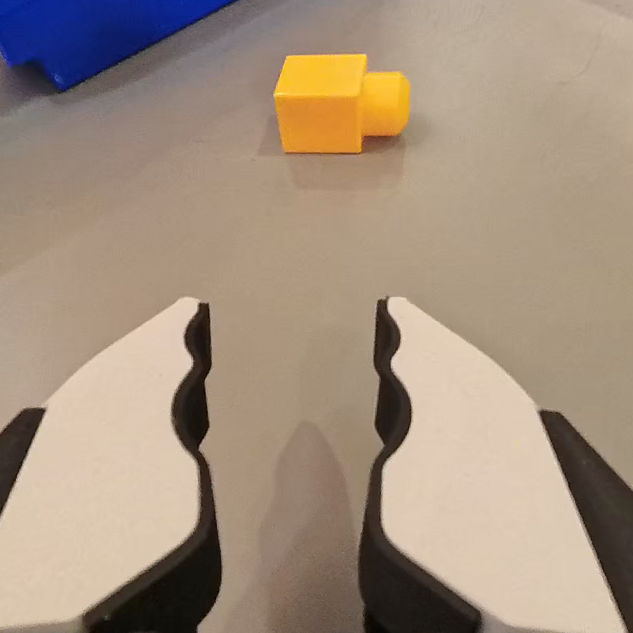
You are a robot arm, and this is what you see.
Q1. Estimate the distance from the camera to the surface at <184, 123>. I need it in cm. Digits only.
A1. 30.6

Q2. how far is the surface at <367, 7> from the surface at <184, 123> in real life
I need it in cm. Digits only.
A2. 14.0

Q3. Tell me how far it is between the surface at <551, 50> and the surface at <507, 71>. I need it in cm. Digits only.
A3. 2.8

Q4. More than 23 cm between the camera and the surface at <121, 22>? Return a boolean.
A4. true

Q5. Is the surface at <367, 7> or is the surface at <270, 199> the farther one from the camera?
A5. surface at <367, 7>

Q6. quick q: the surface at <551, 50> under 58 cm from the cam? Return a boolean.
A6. true

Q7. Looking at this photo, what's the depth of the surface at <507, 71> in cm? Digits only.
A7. 30.2

